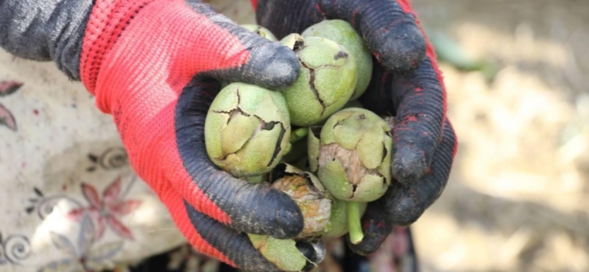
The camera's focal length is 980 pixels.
Determine whether the green walnut at pixel (247,130) is wider than 3.4 centimeters. (yes/no)
yes
At what distance from the camera does the green walnut at pixel (247,130) appear in centimetres? No need to be exact.
50 centimeters
Estimate the distance that separates the green walnut at pixel (247,130) and the green stem at pixel (354,222). Use centimetres. No need to be exact.
9 centimeters
